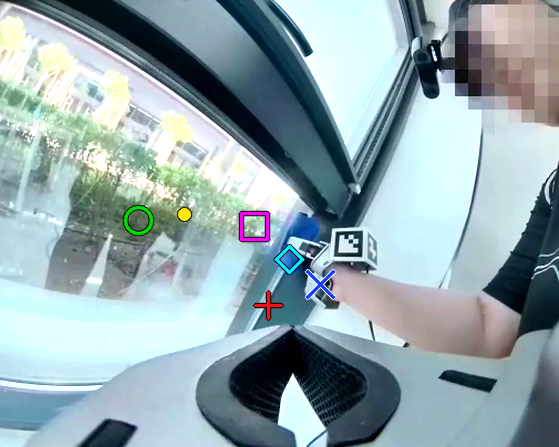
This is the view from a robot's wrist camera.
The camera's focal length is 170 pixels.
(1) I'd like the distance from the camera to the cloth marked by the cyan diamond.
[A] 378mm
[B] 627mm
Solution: A
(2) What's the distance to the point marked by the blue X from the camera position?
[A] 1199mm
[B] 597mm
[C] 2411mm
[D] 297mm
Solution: D
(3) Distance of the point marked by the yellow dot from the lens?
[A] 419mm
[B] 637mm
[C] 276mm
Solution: C
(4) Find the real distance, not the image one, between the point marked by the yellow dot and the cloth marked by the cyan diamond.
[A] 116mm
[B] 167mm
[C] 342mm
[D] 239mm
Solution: D
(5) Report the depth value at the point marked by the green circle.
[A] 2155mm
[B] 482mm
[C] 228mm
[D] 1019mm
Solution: C
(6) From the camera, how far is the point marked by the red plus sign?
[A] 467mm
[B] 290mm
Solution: A
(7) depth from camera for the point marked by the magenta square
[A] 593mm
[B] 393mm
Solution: B
